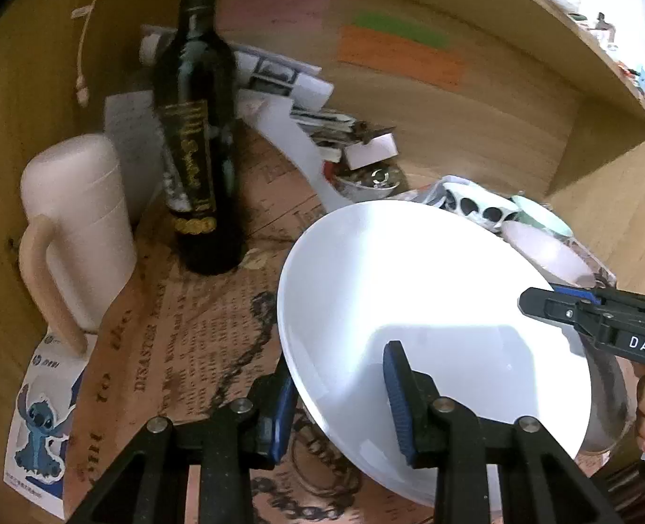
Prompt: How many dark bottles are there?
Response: One

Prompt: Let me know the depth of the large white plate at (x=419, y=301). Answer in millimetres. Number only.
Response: 163

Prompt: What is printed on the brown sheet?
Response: It has newspaper-style text and a dark chain-like design.

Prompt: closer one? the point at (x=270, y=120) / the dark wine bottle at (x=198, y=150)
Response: dark wine bottle at (x=198, y=150)

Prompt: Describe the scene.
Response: A cluttered wooden shelf or cabinet holds a large white dish, a dark bottle, a pale mug lying tilted and several smaller bowls or cups. Brown sheet material printed with text lies underneath, and sticky notes are on the back panel. Black gripper jaws reach in from the bottom, and another black gripper is at the right.

